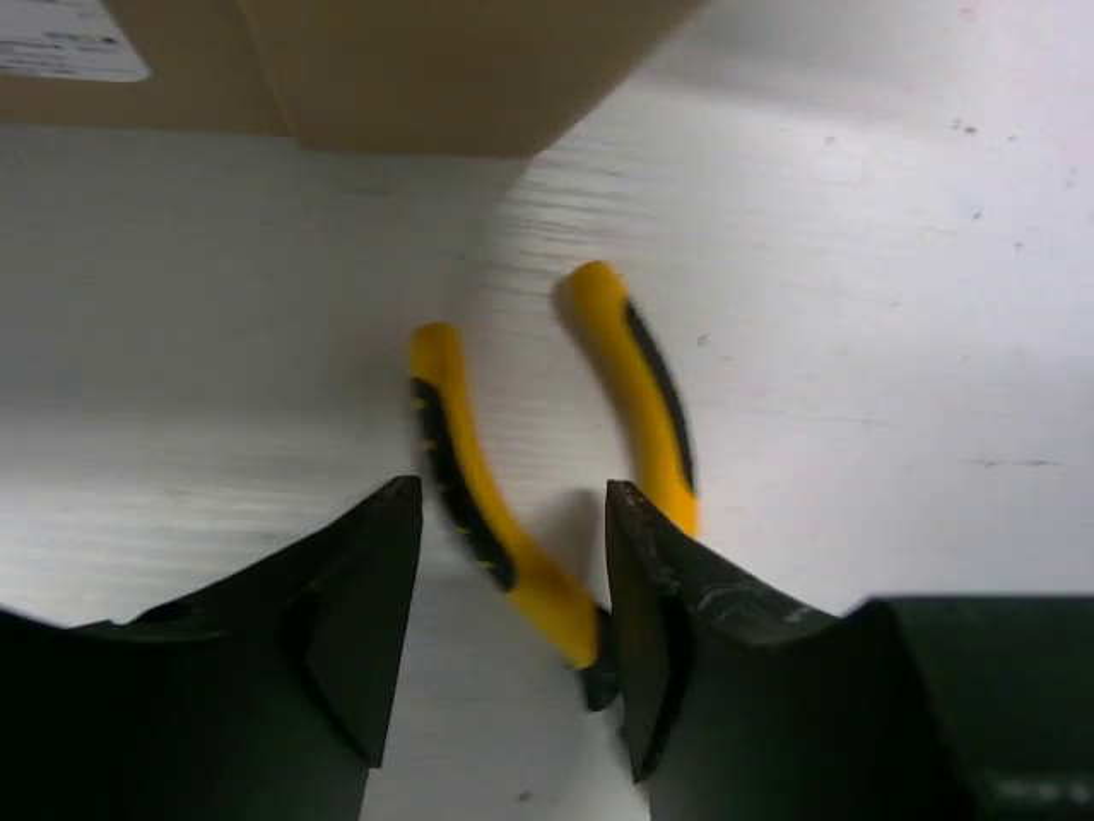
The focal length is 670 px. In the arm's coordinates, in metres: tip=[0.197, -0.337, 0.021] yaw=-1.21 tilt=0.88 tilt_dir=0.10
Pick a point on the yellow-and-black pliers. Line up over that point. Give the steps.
Yellow-and-black pliers: at (556, 602)
Spot straight below the gripper: (509, 492)
Error right in the image ≈ 0.010 m
Error up in the image ≈ -0.025 m
Image right, in the arm's axes = (cos(yaw), sin(yaw)) = (cos(-1.21), sin(-1.21)) = (0.353, -0.936)
Image up, in the arm's axes = (-sin(yaw), cos(yaw)) = (0.936, 0.353)
Move = error right * image right + error up * image up = 0.010 * (0.353, -0.936) + (-0.025) * (0.936, 0.353) = (-0.020, -0.018) m
Goal = tip + move = (0.197, -0.337) + (-0.020, -0.018) = (0.177, -0.355) m
Distance to move = sqrt((-0.020)^2 + (-0.018)^2) = 0.027 m
Lined up to begin with (within 0.02 m)? 0.027 >= 0.02, so no
